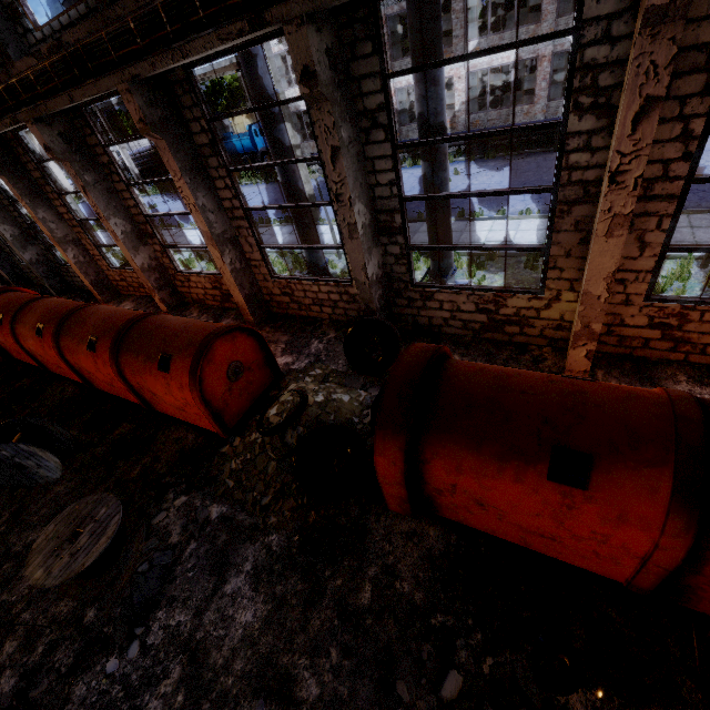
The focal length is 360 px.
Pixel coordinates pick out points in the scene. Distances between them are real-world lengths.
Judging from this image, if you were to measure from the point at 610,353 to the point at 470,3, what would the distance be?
49.9 metres

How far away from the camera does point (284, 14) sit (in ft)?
17.1

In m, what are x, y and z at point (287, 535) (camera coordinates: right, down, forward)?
(-1.16, 3.12, 6.14)

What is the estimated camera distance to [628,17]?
4.41 meters

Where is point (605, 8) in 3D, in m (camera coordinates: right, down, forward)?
(3.14, -4.35, 4.45)

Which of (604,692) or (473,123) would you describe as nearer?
(604,692)

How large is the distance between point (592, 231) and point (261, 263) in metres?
8.18

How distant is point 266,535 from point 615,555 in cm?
510

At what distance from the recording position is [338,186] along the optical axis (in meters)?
6.84

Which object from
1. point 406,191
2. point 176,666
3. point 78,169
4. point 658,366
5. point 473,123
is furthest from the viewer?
point 473,123

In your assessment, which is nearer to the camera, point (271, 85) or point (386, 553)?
point (386, 553)

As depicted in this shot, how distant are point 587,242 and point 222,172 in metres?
8.31

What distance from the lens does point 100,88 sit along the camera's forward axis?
765 cm

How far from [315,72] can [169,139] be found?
178 inches

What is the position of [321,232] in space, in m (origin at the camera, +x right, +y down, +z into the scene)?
(-1.70, -6.17, 17.86)

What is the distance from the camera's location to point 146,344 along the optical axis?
800cm

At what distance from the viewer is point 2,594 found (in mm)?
6391

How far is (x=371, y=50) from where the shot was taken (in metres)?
5.84

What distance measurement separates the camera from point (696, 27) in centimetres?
423

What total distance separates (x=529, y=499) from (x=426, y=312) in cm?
540

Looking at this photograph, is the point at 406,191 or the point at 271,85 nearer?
the point at 271,85

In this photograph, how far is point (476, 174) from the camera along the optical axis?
19.2 metres

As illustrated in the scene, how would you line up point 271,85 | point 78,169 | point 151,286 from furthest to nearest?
point 151,286
point 78,169
point 271,85
